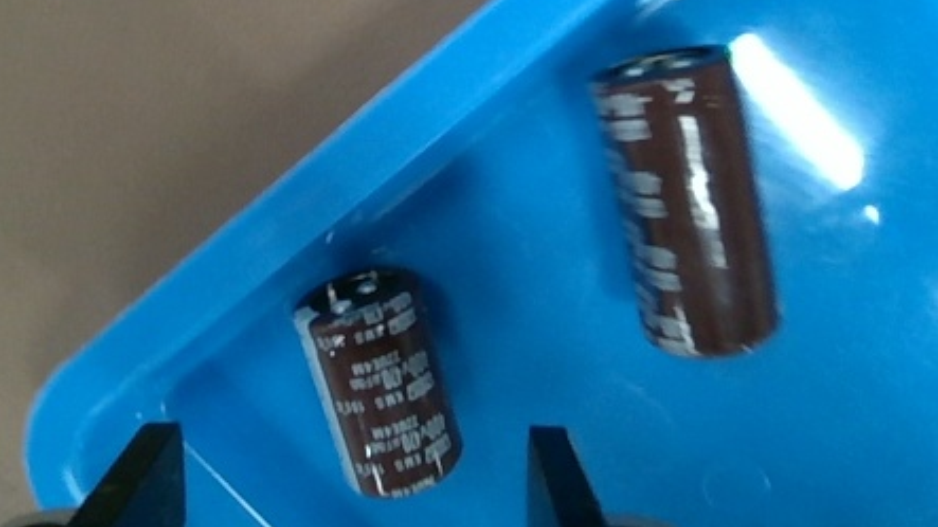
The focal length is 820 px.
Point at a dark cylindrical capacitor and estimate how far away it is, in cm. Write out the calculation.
Location: (363, 322)
Opposite edges: (348, 275), (413, 492)
Size in the image = √((413 − 348)² + (492 − 275)²) = 227 px
Real size ≈ 5.1 cm
Depth = focal length × real size ÷ size in the image = 820 × 5.1 ÷ 227 = 18.4 cm
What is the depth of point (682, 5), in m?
0.18
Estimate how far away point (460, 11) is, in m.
0.19
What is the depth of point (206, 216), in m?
0.21
